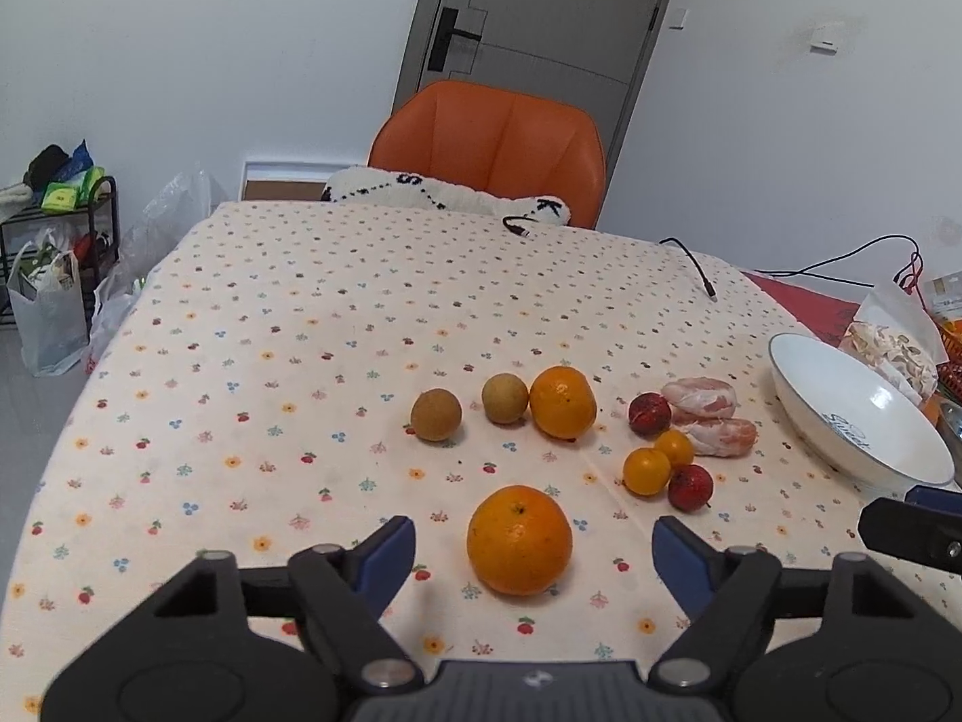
the white plate observed depth:
16 inches.
foreground pick, the small red fruit at pixel column 691, row 483 vs the large orange at pixel column 517, row 532:
The large orange.
Distance (the small red fruit at pixel column 691, row 483, the white plate at pixel column 853, row 415):
11 inches.
